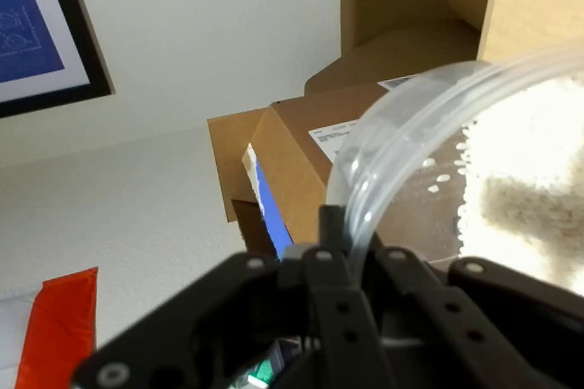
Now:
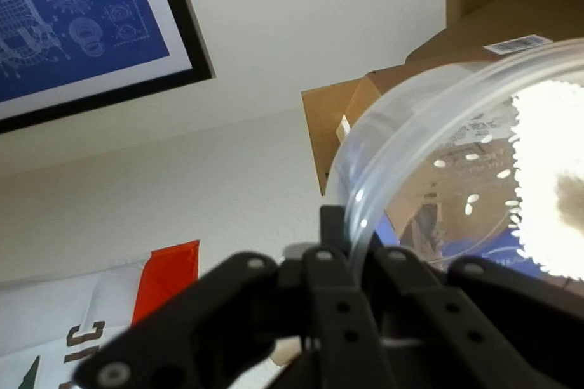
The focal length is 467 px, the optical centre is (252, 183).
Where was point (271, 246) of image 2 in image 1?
[175, 272]
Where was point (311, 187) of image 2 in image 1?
[215, 210]
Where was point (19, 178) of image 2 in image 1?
out of view
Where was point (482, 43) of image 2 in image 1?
[376, 78]
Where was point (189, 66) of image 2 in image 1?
[86, 81]
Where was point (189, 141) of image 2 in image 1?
[85, 159]
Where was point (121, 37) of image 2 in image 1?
[8, 47]
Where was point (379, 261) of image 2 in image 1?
on the gripper
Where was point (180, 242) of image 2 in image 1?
[76, 270]
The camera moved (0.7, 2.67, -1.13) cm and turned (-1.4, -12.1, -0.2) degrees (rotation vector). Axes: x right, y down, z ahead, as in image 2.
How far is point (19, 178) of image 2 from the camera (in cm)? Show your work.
In image 1: out of view, so can't triangulate
Depth: about 146.9 cm
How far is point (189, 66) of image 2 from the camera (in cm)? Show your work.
In image 1: (86, 81)
Lens distortion: small
Corrected for the turn = (86, 81) rotated by (1.4, 12.1, 0.2) degrees = (191, 74)
Shift in y = 74 - 66 = 8 px, too small to triangulate
Depth: about 133.2 cm
